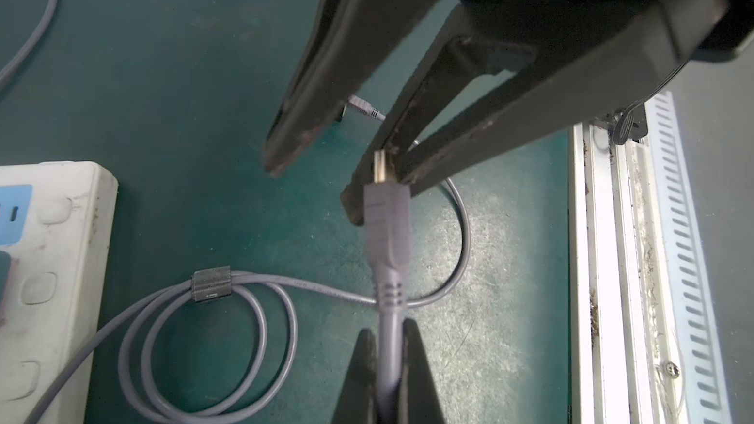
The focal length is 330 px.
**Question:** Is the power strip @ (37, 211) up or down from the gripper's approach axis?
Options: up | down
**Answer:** down

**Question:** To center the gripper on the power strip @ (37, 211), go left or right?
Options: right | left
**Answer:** left

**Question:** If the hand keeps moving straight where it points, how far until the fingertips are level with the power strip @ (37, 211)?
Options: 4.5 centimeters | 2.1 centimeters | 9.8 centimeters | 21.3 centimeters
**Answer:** 9.8 centimeters

